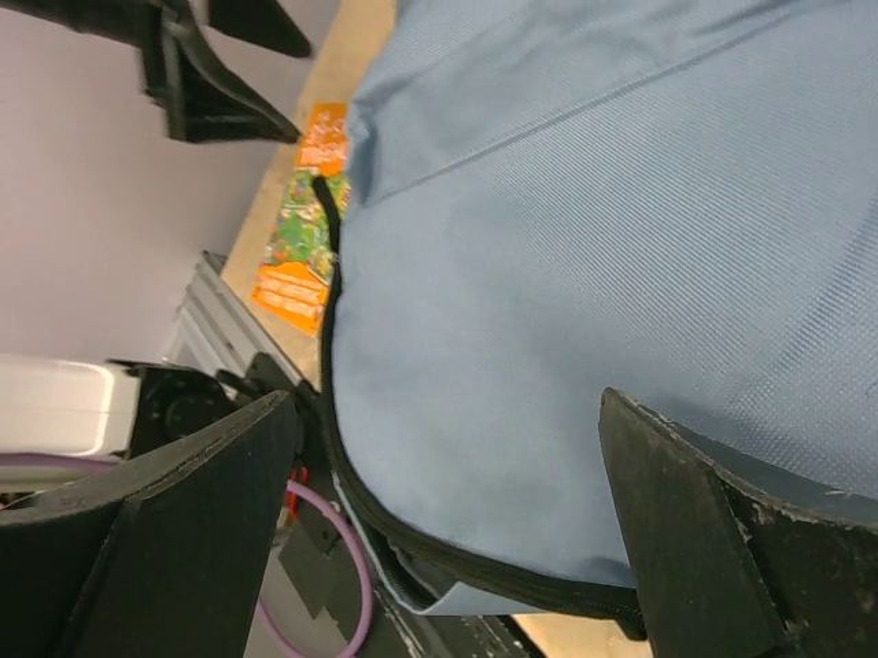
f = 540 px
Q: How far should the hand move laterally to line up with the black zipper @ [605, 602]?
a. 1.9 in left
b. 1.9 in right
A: b
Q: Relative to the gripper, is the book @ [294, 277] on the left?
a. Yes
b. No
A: a
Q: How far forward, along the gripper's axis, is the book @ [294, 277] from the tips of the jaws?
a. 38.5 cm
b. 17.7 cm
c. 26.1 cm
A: c
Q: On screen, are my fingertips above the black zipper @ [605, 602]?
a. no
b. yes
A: b
